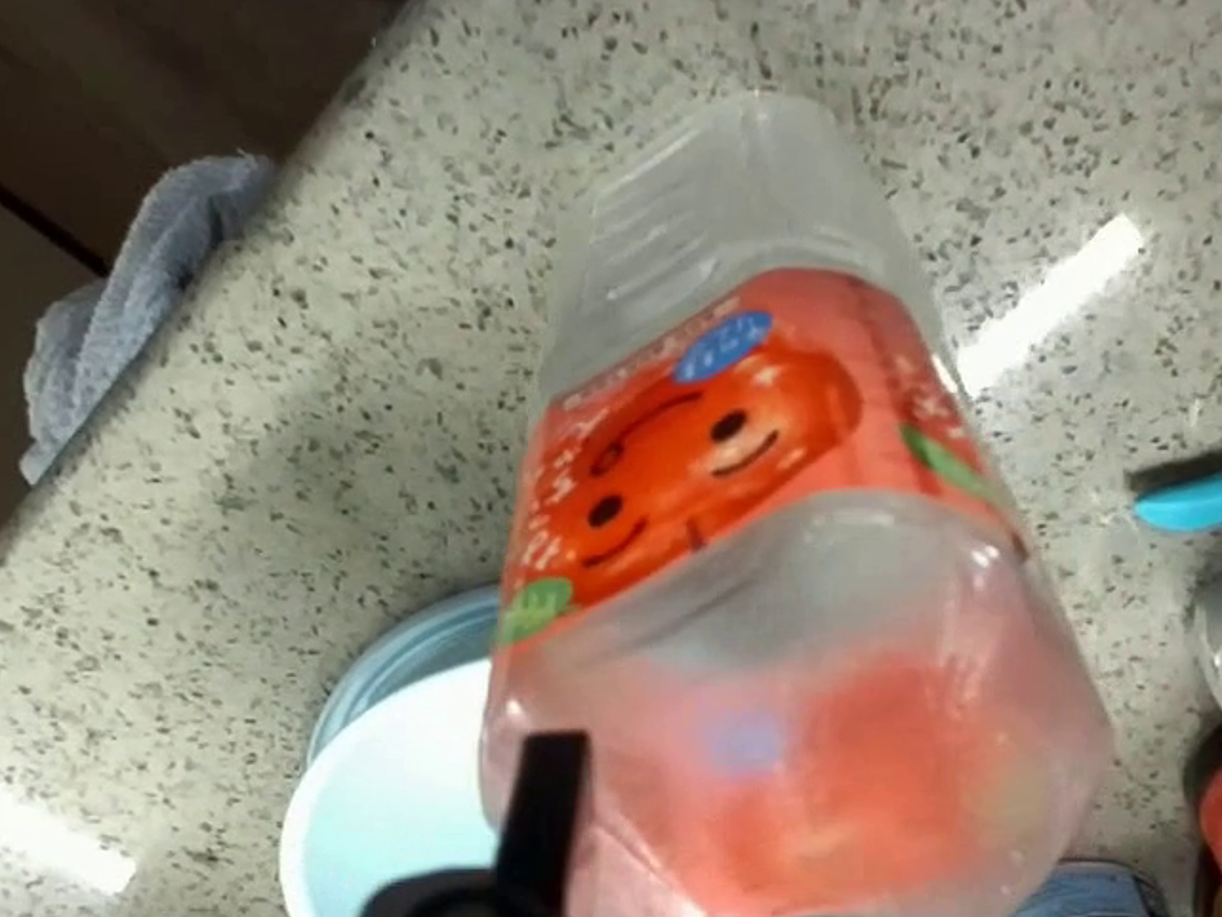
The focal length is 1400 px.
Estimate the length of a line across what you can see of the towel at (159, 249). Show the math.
Actual span ≈ 13.4 cm
Edges: (29, 412), (234, 156)
Span in the image = √((234 - 29)² + (412 - 156)²) = 328 px
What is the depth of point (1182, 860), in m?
0.56
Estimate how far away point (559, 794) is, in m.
0.14
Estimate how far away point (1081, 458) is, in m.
0.45
